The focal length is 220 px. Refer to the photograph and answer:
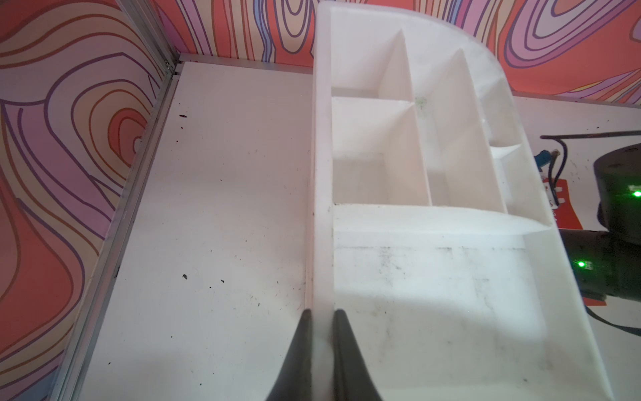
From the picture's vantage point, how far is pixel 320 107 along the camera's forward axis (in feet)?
0.391

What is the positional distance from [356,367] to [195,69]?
0.553 meters

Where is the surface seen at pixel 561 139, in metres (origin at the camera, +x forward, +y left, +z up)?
(0.476, -0.511, 0.115)

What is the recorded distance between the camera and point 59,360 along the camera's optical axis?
12.20 inches

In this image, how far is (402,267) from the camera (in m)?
0.155

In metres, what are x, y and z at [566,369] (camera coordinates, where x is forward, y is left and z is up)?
(0.142, -0.155, -0.102)

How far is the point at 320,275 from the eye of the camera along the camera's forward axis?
92 millimetres

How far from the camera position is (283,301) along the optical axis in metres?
0.327

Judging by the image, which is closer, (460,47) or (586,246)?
(460,47)

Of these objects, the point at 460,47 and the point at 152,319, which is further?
the point at 152,319

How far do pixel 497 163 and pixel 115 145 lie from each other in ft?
1.778

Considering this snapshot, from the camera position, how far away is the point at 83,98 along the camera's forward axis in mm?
328

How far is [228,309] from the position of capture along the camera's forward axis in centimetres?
31.8

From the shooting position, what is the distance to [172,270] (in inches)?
12.95

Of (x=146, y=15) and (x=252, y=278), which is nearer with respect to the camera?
(x=252, y=278)

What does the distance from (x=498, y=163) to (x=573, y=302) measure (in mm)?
98

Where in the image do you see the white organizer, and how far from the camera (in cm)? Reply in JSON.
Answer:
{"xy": [433, 278], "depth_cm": 15.4}

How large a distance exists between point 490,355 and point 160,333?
1.217 ft
